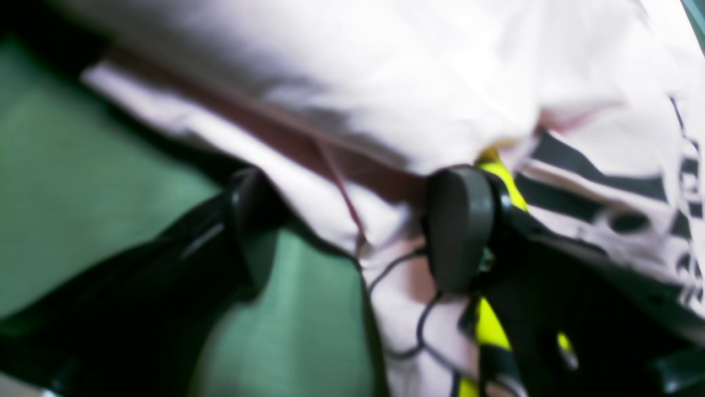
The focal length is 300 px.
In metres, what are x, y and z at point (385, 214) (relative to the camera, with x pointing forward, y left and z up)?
(0.102, -0.009, -0.004)

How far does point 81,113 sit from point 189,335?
7.8 centimetres

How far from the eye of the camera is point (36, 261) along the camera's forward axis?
0.083 m

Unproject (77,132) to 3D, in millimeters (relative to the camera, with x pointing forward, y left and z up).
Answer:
(91, 86, 21)

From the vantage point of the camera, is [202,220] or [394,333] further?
[394,333]

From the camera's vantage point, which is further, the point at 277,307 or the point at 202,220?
the point at 277,307

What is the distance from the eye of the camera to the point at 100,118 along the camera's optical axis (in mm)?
94

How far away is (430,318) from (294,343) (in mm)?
48

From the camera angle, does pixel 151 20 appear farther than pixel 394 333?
No

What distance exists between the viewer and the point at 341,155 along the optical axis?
0.332 feet

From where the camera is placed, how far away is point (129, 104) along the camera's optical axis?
0.309ft

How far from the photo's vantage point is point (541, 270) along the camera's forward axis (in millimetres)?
67

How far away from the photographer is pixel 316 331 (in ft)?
0.348

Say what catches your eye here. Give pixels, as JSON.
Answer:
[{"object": "t-shirt", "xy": [385, 71]}]

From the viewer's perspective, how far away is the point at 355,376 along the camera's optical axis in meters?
0.108

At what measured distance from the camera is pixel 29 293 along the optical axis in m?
0.081

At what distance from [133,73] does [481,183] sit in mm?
112
